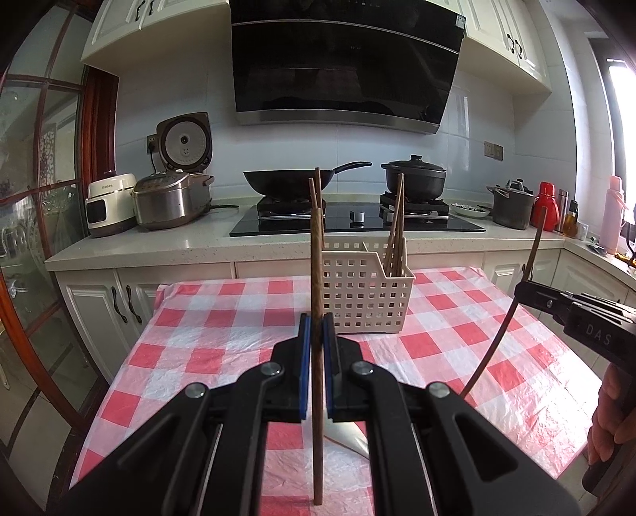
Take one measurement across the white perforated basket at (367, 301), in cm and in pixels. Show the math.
Real size ≈ 16.0 cm
Opposite edges: (368, 236), (368, 332)
Size in pixels = 332 − 236 = 96 px
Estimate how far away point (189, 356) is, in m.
0.327
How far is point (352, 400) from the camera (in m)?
0.068
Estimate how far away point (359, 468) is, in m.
0.180
